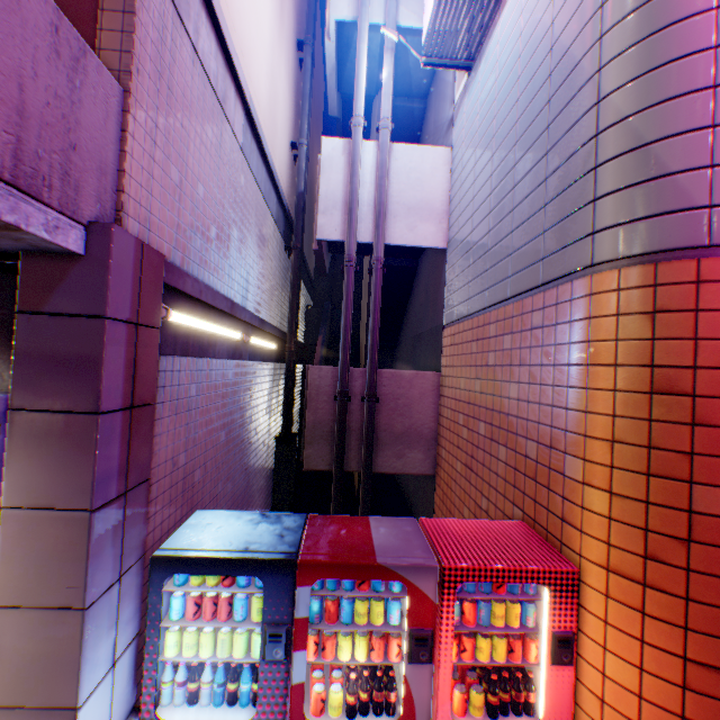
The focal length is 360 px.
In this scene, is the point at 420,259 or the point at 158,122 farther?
the point at 420,259

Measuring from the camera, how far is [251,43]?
518cm

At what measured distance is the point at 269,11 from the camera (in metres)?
6.09

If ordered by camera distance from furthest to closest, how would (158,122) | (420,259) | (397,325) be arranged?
(397,325) → (420,259) → (158,122)

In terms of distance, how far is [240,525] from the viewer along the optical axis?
3.31 meters

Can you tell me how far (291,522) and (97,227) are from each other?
9.30ft

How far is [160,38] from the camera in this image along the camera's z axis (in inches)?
111

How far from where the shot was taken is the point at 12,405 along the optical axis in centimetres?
217

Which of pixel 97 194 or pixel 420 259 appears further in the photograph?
pixel 420 259

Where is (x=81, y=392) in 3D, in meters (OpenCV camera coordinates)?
(-1.70, 0.20, 2.19)

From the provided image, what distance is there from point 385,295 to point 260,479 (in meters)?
6.58

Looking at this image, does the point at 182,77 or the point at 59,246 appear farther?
the point at 182,77

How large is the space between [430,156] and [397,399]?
16.5ft

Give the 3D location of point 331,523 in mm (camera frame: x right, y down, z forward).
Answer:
(-276, 1575, 3465)

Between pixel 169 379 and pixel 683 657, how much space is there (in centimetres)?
439

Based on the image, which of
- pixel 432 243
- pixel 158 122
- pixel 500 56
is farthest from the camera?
pixel 432 243

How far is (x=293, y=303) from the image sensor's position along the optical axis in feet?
28.7

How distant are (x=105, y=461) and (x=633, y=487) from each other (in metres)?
3.63

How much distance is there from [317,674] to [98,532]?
85.3 inches

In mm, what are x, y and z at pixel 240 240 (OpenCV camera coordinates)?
(-1720, -1720, 5168)

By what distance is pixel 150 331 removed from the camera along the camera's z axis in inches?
106

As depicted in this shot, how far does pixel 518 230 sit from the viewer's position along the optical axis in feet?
14.1

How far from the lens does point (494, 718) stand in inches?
115
